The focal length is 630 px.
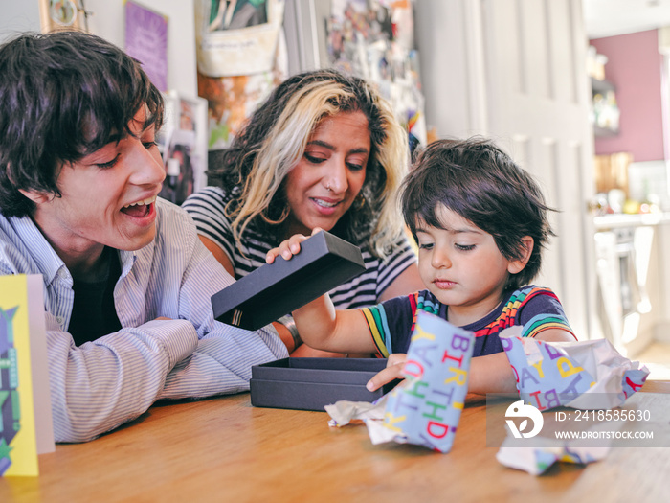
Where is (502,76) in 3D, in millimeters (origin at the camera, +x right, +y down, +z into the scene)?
(728, -763, 2725)

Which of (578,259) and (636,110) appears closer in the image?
(578,259)

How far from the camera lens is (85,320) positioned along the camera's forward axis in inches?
40.5

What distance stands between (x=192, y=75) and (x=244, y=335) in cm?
95

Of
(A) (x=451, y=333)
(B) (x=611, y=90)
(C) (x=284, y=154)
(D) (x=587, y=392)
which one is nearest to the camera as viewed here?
(A) (x=451, y=333)

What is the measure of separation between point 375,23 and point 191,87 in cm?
103

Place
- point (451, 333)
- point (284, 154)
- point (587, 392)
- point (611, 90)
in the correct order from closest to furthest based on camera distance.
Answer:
point (451, 333), point (587, 392), point (284, 154), point (611, 90)

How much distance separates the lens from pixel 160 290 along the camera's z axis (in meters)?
1.09

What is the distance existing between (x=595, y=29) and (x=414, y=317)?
5.13 meters

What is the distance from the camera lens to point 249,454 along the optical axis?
2.14 feet

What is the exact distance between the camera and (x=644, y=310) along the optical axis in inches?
175

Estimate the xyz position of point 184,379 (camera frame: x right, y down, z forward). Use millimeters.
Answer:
(-223, 190, 925)

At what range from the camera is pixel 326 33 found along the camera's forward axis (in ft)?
6.99

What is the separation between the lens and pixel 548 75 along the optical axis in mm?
3094

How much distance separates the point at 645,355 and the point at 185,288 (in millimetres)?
4108

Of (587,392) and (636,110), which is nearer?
(587,392)

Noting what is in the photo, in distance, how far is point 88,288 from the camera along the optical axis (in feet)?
3.37

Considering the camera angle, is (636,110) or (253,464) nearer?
(253,464)

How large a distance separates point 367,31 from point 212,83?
31.4 inches

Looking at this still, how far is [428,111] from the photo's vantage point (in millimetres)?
2832

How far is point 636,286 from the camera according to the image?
14.3 ft

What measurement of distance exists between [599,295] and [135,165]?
3254mm

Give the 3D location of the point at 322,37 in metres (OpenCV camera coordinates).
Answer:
(-0.04, -0.72, 2.10)
